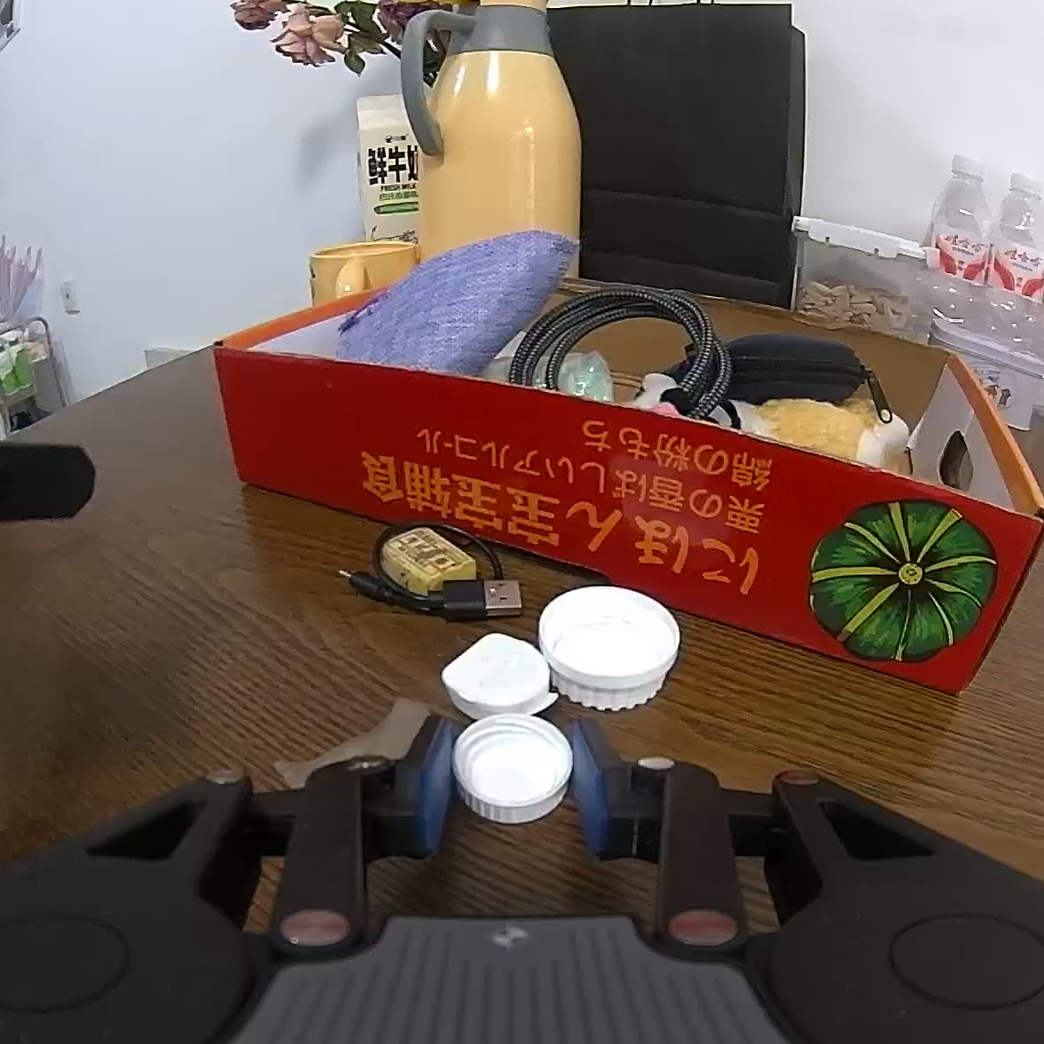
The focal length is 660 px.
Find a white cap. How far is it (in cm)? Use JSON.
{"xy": [513, 765], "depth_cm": 14.5}
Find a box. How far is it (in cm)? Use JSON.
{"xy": [888, 572], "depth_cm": 17.6}
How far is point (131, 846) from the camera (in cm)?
6.9
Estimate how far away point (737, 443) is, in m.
0.179
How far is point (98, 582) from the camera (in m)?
0.239
